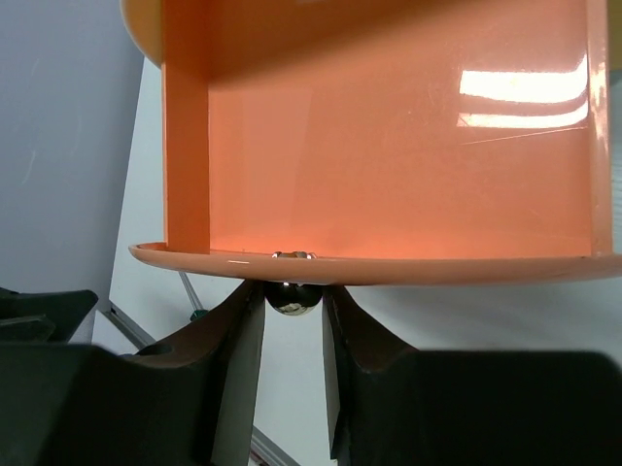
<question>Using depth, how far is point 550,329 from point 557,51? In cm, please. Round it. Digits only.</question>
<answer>21</answer>
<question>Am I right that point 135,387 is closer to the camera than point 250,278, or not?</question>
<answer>yes</answer>
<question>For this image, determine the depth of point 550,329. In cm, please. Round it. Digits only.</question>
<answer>26</answer>
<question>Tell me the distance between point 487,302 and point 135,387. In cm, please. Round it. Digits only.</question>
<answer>29</answer>
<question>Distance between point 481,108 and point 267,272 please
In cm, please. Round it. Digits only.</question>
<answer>9</answer>
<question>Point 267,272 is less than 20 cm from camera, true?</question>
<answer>yes</answer>
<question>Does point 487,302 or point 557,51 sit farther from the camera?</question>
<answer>point 487,302</answer>
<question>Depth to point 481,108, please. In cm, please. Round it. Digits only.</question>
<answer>13</answer>
